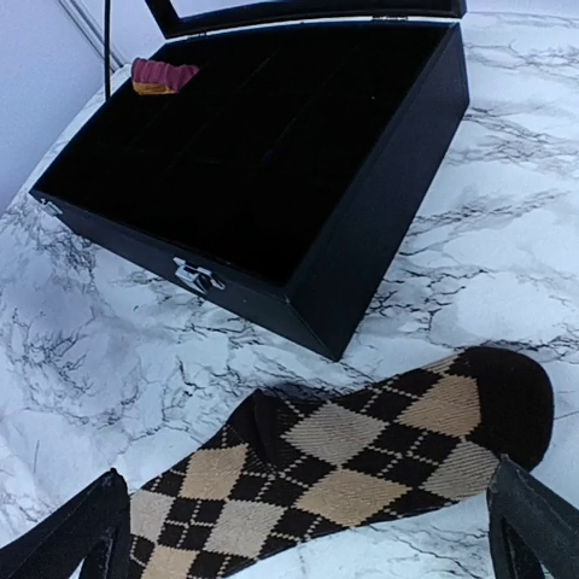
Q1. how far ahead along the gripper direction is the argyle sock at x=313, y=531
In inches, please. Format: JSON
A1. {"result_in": 2.1}

